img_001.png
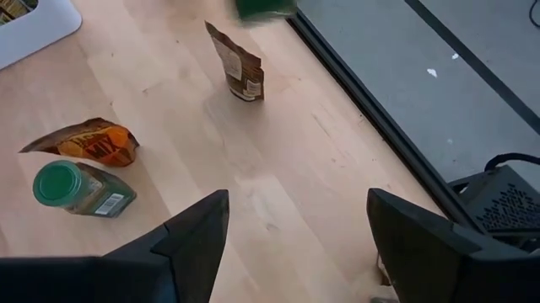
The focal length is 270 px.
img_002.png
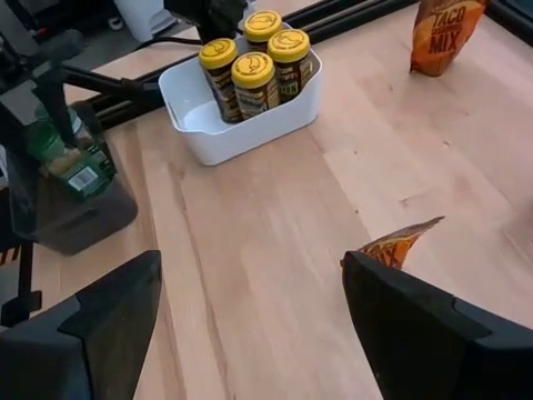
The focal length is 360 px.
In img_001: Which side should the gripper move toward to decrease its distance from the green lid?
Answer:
left
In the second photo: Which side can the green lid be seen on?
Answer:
left
